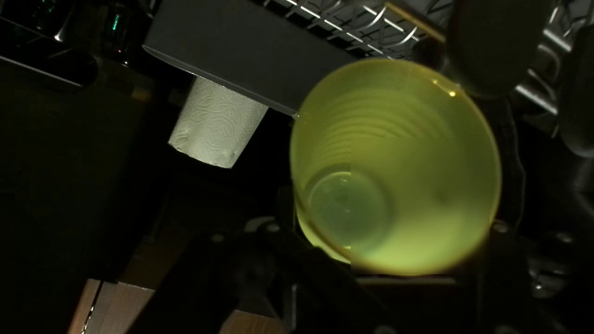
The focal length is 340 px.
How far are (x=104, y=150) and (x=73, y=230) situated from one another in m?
0.339

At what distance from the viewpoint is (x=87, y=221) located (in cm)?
137.0

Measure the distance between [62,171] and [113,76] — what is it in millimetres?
418

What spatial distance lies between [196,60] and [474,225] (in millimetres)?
359

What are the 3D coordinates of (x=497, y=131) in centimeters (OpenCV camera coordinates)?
(13.9, -2.6, 23.9)

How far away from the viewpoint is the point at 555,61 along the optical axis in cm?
18.7

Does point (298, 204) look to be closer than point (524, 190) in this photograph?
Yes

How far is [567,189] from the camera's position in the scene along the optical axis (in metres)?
0.234

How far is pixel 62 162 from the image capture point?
4.310 ft

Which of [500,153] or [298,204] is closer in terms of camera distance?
[298,204]

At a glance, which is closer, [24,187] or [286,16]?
[286,16]

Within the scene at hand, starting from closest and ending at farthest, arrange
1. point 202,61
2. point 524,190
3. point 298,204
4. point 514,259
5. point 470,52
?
point 514,259 → point 470,52 → point 298,204 → point 524,190 → point 202,61

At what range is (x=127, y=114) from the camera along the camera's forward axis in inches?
54.31

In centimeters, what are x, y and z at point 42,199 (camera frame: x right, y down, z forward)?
(-98.3, 12.0, 130.5)

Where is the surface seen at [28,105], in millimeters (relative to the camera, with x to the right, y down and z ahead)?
(-995, -229, 1251)

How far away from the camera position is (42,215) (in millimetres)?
1313

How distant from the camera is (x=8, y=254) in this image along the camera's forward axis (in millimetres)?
1296

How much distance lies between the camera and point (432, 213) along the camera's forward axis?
162mm

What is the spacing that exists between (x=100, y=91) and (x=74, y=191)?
40.8 cm

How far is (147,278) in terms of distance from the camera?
0.587m

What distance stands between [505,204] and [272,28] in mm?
323

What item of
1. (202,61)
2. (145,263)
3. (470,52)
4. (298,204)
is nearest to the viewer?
(470,52)

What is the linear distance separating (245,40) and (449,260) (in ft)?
1.183
